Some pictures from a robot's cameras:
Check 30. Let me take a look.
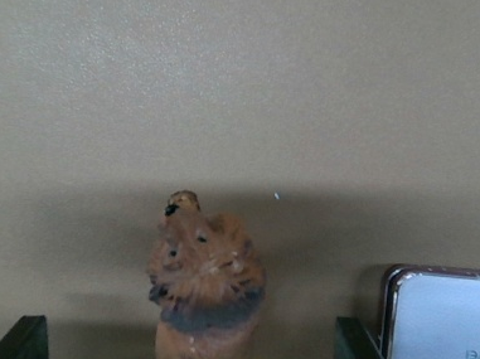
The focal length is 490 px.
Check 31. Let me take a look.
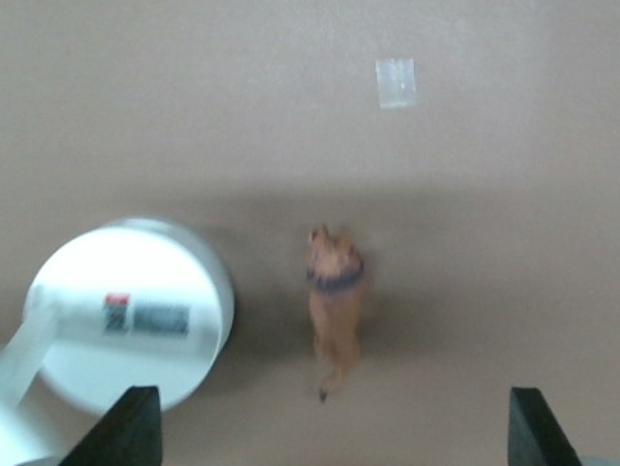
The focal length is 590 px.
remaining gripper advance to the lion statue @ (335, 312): 7.0 inches.
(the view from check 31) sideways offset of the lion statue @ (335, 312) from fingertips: Left 0.5 inches.
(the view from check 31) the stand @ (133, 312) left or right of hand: Left.
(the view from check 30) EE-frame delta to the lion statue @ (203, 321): Right 0.2 inches, up 0.7 inches, back 1.3 inches.
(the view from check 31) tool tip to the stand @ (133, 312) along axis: 7.7 inches.
